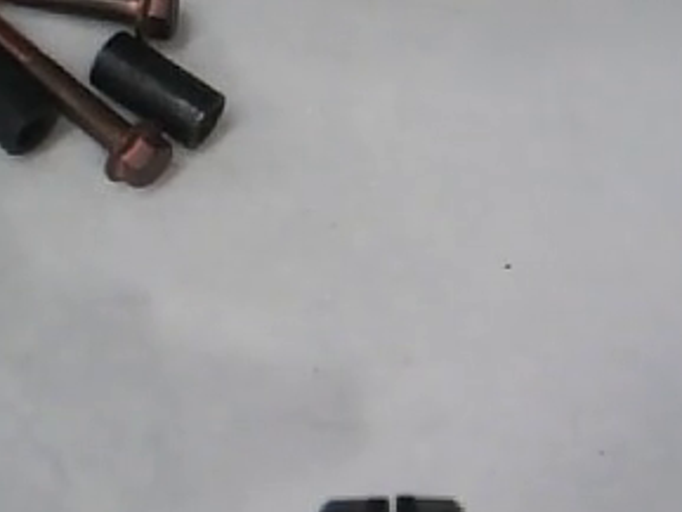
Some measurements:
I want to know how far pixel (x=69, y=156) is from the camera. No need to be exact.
The depth is 0.33 m.

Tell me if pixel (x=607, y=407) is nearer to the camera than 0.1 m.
No

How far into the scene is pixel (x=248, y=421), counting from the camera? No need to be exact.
Pixel (x=248, y=421) sits about 0.31 m away.

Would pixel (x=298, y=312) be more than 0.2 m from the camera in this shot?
Yes

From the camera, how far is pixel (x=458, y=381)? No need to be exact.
Approximately 0.32 m.

